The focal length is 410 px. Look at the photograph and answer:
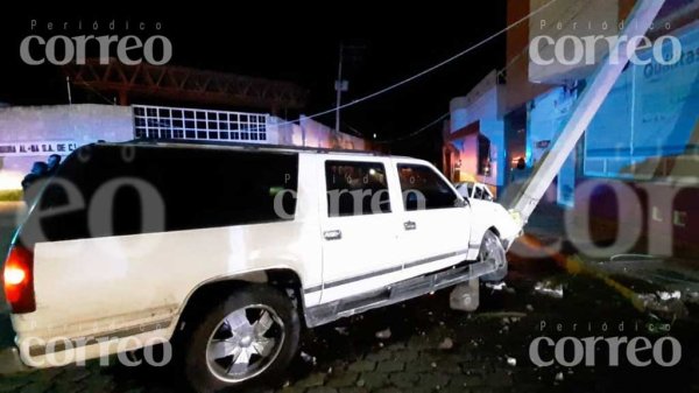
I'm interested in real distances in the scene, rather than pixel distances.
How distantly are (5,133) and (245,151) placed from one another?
16.8m

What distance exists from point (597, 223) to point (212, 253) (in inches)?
363

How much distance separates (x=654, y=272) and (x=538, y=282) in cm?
169

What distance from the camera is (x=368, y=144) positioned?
1400 inches

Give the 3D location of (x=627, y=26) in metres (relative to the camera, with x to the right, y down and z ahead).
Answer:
(4.83, -2.96, 7.13)

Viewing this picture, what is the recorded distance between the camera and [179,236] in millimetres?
2889

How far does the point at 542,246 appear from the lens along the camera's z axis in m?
8.05

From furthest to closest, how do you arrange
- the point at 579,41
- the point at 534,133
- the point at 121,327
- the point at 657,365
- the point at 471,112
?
the point at 471,112 > the point at 534,133 > the point at 579,41 > the point at 657,365 > the point at 121,327

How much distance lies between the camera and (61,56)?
17156mm

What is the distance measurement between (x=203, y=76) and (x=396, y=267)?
17.0m

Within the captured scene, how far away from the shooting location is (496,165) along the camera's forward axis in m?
18.8

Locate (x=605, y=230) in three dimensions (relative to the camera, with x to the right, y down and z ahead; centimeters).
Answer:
(559, 74, 896)

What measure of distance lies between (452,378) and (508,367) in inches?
22.2

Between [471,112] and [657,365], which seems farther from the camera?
[471,112]

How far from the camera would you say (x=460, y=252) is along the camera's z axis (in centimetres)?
523

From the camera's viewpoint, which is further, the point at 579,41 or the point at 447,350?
the point at 579,41

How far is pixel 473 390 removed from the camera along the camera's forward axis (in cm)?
330

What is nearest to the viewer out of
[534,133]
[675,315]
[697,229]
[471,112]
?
[675,315]

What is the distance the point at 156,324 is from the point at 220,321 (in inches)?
17.4

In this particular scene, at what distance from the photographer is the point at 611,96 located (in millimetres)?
9617

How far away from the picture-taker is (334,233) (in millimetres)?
3709

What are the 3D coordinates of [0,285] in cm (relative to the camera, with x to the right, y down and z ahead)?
(-497, 126, 585)
